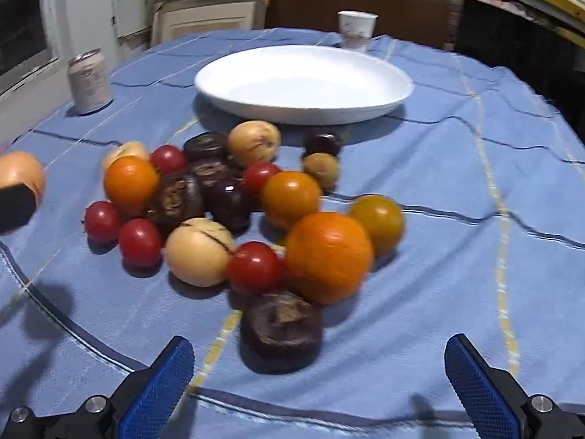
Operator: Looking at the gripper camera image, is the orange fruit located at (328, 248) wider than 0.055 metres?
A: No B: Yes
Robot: A
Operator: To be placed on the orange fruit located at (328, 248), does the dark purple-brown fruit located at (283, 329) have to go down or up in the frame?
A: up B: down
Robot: A
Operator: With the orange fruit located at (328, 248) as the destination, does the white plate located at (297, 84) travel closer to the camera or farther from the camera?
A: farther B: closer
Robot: B
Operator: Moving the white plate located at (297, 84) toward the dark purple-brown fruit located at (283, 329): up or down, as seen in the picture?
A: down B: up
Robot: A
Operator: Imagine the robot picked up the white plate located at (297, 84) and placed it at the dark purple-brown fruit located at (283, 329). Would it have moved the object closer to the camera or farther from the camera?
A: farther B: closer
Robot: B
